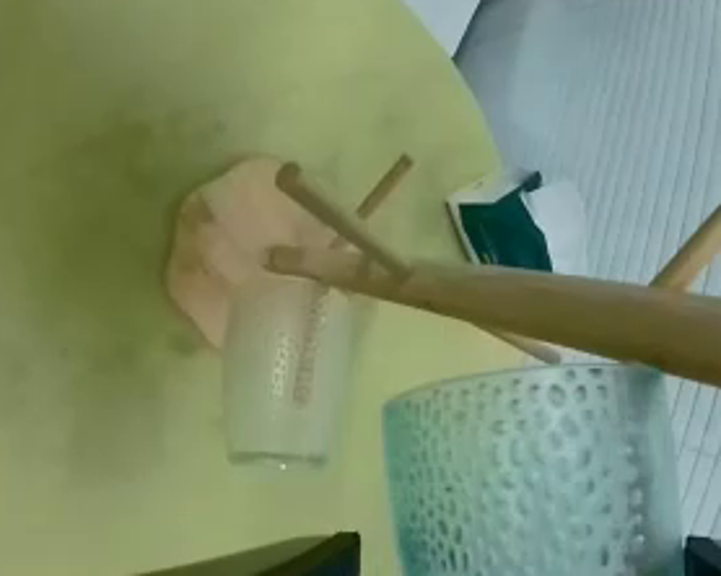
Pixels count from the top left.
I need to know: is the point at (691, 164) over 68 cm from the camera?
No
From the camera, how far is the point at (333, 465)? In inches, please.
15.1 in
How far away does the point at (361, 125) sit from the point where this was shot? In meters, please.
0.350 m
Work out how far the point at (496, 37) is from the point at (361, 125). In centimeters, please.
68.4 cm
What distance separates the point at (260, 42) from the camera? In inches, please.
11.8 in
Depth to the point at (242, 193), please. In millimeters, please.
294 mm
